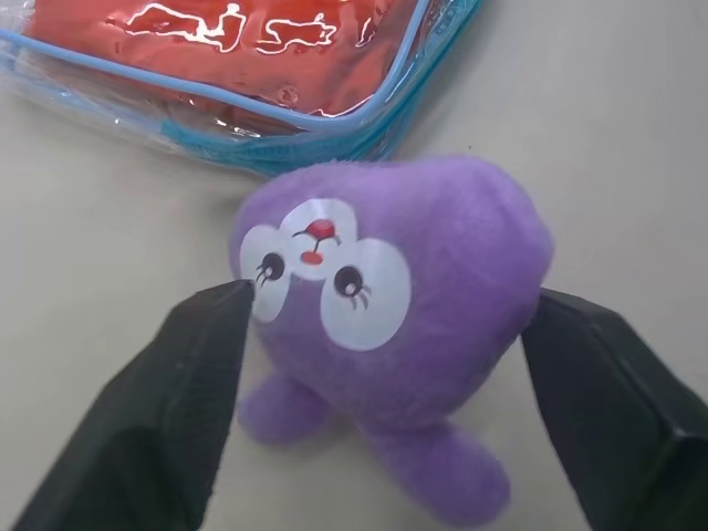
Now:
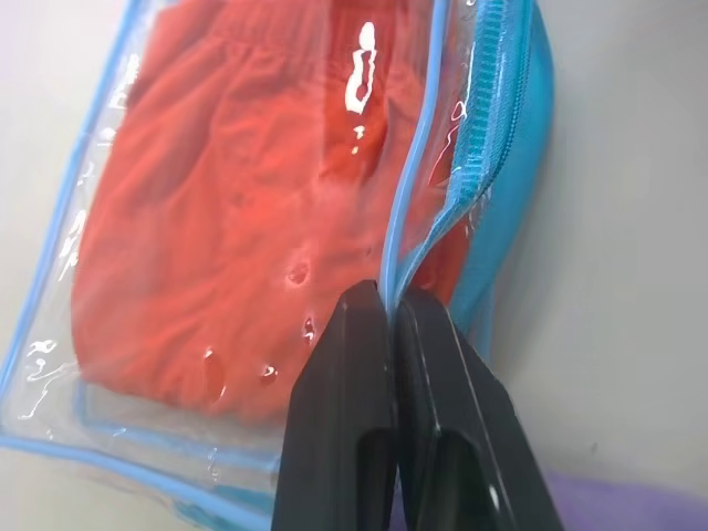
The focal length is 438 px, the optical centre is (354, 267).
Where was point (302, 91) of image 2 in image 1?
out of view
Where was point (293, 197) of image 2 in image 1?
out of view
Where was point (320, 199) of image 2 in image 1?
out of view
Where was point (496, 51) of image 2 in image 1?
out of view
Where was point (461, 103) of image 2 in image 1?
out of view
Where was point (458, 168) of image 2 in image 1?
out of view
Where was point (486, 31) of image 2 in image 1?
out of view
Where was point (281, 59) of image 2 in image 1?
out of view
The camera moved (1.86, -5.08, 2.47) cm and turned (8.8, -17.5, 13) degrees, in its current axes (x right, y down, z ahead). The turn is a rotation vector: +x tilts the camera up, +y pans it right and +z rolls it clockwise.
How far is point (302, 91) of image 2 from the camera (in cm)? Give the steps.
Match in image 1: out of view, so can't triangulate
Estimated depth ≈ 15.4 cm
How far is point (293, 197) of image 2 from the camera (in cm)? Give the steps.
Match in image 1: out of view, so can't triangulate
Estimated depth ≈ 14.3 cm
